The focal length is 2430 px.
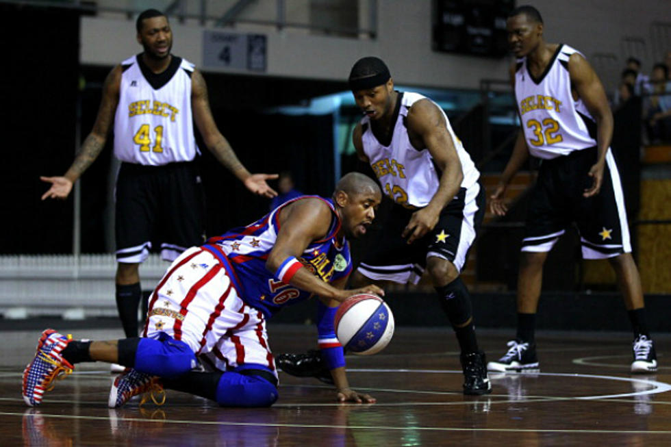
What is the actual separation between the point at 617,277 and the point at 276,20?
23034 mm

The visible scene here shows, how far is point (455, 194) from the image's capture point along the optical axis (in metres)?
12.8

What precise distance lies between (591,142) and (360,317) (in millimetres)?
5183

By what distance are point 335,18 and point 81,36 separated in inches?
242

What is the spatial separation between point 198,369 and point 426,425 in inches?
126

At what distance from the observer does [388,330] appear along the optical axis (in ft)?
37.5

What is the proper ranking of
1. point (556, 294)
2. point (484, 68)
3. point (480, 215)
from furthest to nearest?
point (484, 68), point (556, 294), point (480, 215)

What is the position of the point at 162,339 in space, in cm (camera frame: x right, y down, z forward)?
(-82, 55, 1147)

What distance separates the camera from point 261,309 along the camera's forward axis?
40.7ft

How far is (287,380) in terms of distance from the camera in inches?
599

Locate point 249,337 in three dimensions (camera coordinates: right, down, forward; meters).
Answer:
(-0.44, 0.58, 12.31)

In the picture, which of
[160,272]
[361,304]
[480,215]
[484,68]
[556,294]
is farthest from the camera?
[484,68]

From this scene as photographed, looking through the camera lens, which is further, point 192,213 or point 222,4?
point 222,4

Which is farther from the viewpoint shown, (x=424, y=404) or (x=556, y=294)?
(x=556, y=294)

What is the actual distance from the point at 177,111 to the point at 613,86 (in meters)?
28.0

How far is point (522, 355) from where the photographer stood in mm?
16141

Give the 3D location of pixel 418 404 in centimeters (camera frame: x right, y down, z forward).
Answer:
(40, 87, 1176)

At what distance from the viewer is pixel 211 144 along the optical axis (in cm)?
1617

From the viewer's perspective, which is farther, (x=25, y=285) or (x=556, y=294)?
(x=25, y=285)

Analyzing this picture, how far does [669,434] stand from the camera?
9406mm

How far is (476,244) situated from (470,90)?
1175 centimetres

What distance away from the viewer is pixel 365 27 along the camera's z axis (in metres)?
41.1

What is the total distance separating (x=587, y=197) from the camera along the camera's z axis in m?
15.8
